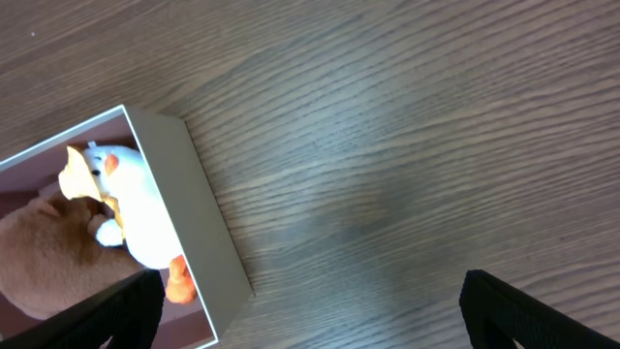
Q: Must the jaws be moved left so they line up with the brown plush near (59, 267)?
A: Yes.
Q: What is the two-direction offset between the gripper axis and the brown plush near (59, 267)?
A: It's 20.9 centimeters to the left and 10.9 centimeters down.
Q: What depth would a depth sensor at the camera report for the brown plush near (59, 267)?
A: Its depth is about 26.1 centimeters.
